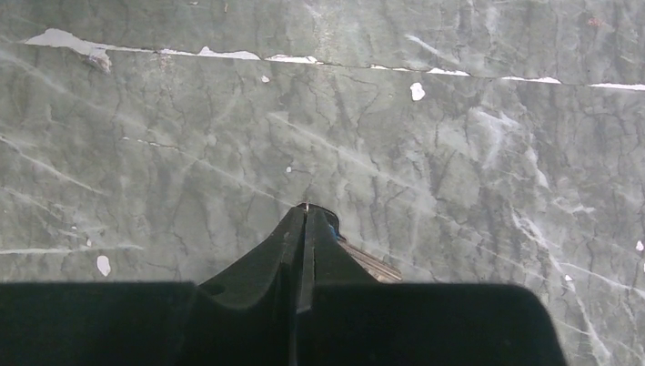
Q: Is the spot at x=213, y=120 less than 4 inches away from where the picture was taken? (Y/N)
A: N.
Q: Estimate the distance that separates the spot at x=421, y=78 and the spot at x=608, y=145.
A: 3.5 inches
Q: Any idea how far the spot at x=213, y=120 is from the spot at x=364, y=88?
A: Roughly 2.4 inches.
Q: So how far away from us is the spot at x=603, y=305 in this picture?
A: 7.0 inches or so.
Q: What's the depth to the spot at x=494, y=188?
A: The camera is 6.6 inches from the spot at x=494, y=188.
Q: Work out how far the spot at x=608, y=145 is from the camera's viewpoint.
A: Looks like 6.7 inches.
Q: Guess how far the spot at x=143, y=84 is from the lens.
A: The spot at x=143, y=84 sits about 5.9 inches away.
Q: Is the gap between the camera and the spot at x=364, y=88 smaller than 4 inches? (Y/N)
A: N.
